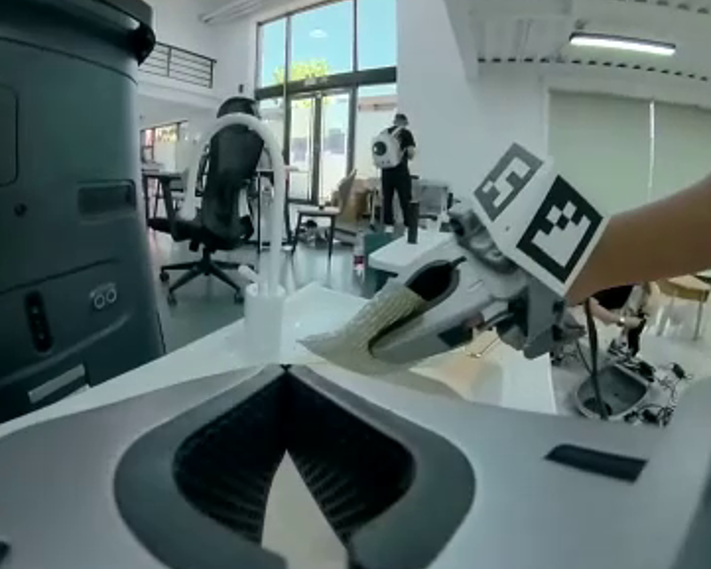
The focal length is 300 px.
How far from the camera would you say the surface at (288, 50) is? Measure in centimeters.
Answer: roughly 439.5 cm
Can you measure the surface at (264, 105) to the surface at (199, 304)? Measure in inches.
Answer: roughly 201.9 in
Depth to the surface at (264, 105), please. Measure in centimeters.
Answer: roughly 500.0 cm
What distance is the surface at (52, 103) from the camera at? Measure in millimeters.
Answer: roughly 199 mm
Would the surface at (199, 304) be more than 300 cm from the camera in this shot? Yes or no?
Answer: no
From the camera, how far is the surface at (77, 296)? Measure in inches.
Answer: roughly 12.4 in
